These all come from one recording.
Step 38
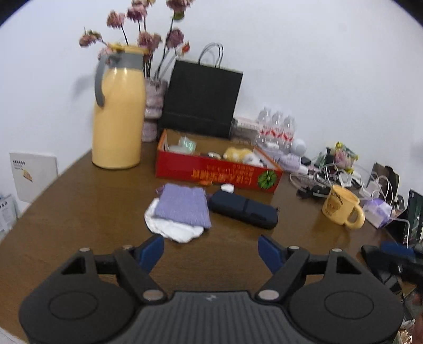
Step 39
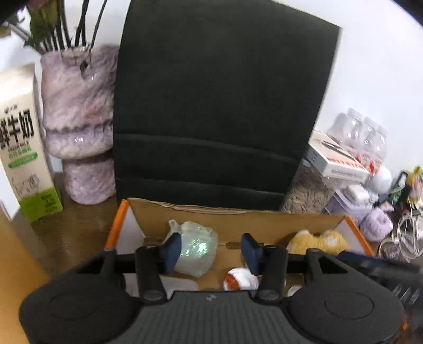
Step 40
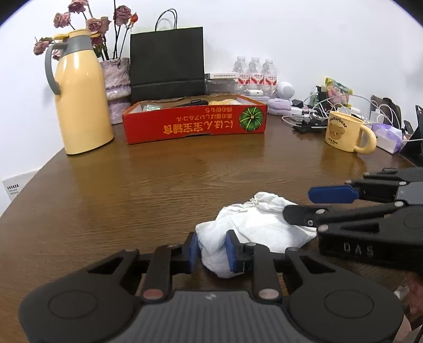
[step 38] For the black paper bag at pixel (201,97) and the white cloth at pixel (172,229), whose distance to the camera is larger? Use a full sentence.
Of the black paper bag at pixel (201,97) and the white cloth at pixel (172,229), the one farther from the camera is the black paper bag.

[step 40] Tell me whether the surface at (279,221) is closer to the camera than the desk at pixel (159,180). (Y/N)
Y.

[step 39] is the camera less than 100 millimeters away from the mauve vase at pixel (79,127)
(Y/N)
N.

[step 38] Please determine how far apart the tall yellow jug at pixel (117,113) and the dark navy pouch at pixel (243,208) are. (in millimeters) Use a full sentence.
Measured point to point, the tall yellow jug at pixel (117,113) and the dark navy pouch at pixel (243,208) are 345 millimeters apart.

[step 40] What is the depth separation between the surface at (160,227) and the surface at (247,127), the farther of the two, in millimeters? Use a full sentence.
Taking the surface at (160,227) as the reference, the surface at (247,127) is farther away by 239 millimeters.

